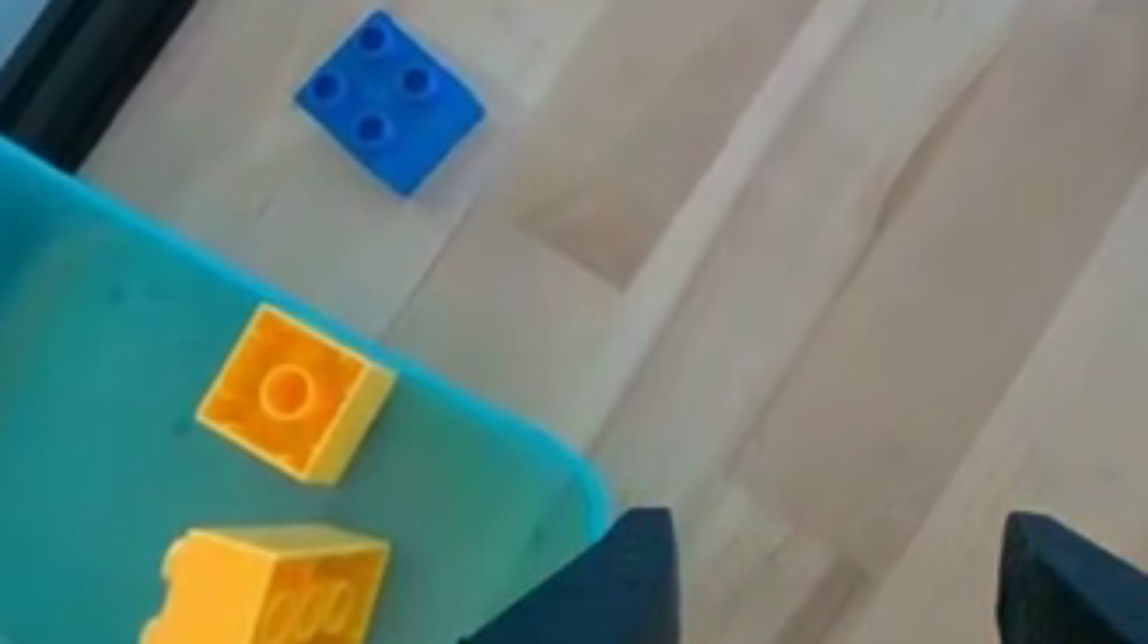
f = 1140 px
(1) With a dark bar growing down from the image's top, would the blue block at <390, 99> stay uncovered longer than the orange block at <295, 397>?
A: yes
B: no
Solution: B
(2) If you covered the left half of this photo with your hand, would most of the blue block at <390, 99> still be visible?
A: yes
B: no
Solution: B
(3) If a scanner read this picture from top to bottom, which of the blue block at <390, 99> or the orange block at <295, 397> would get scanned last?
A: the blue block
B: the orange block
Solution: B
